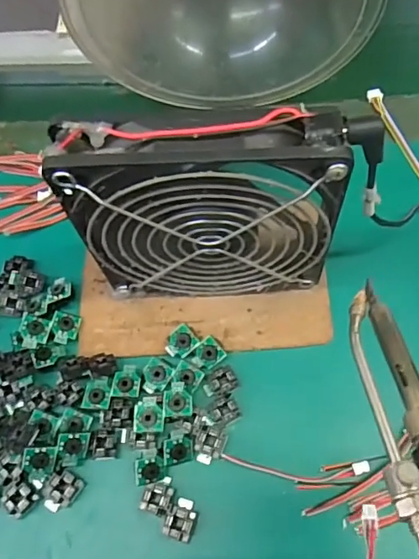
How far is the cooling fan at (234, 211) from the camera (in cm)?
23.8
